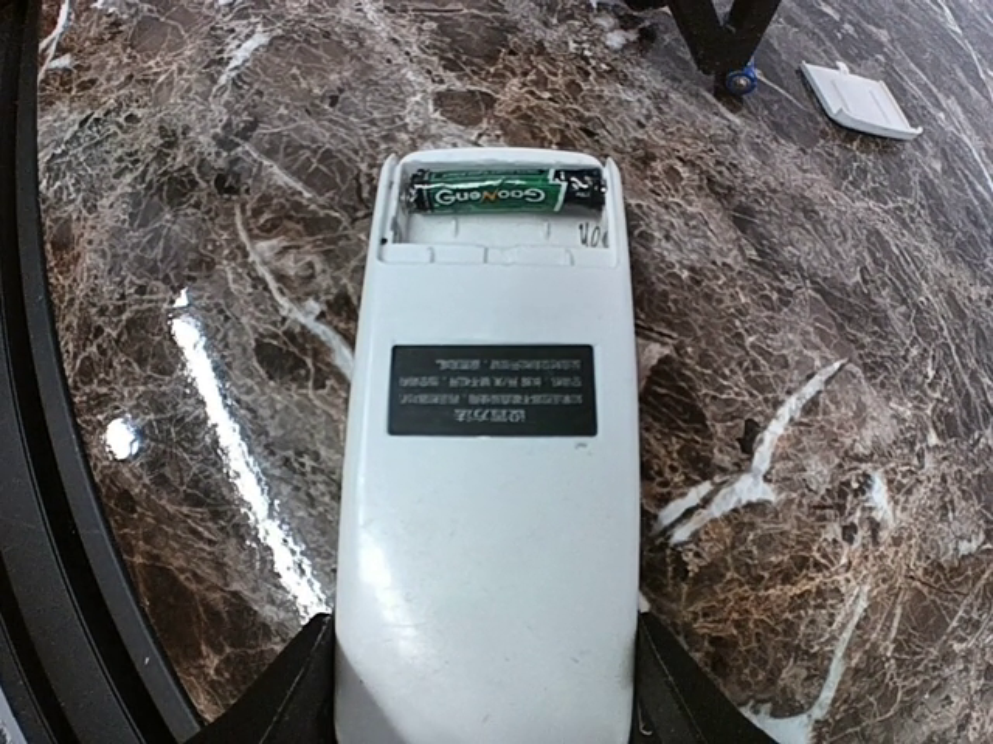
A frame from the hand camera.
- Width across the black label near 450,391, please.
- 1.6 cm
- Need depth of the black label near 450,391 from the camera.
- 9.5 cm
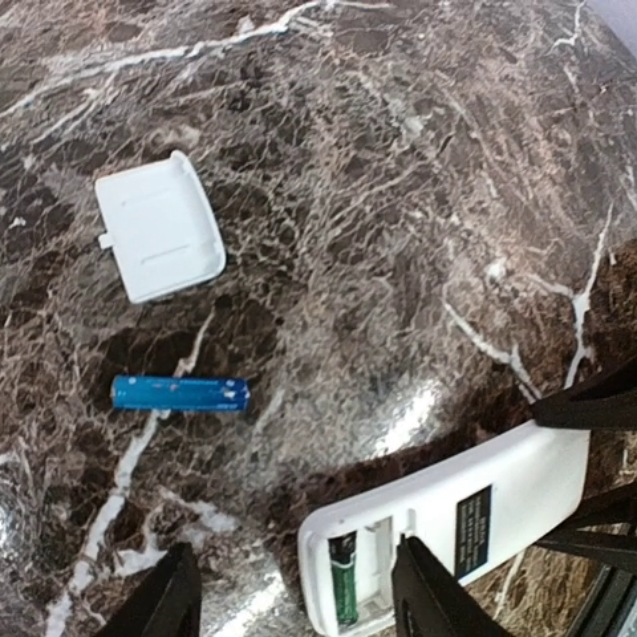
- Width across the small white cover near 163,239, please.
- 3.9 cm
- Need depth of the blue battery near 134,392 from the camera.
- 13.2 cm
